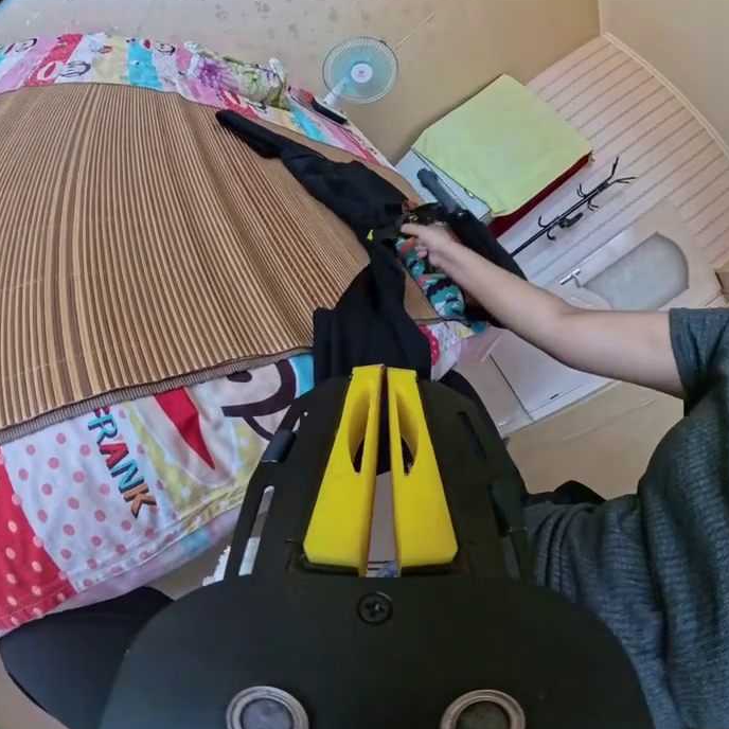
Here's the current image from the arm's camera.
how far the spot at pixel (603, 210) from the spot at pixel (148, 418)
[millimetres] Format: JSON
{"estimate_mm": 3181}
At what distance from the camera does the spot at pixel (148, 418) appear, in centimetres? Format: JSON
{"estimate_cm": 24.7}
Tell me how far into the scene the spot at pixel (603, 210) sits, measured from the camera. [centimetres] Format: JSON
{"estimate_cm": 192.3}
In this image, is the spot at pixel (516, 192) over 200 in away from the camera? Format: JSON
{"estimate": false}
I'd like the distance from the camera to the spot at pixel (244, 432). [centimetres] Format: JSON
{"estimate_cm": 30.9}
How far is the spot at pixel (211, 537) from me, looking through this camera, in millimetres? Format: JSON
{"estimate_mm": 276}
